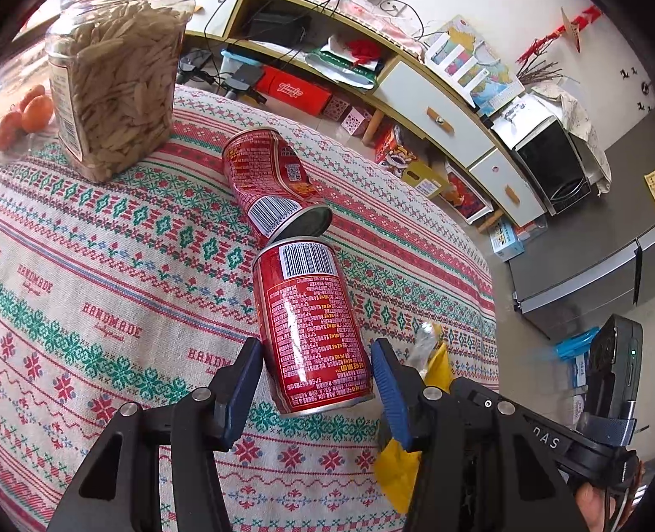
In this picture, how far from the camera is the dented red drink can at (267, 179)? approx. 159 mm
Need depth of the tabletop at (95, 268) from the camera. approx. 108 mm
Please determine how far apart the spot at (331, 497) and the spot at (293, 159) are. approx. 240 mm
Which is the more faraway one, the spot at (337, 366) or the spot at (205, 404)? the spot at (337, 366)
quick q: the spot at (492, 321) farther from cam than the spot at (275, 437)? yes
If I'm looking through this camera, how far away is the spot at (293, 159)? approx. 179 mm
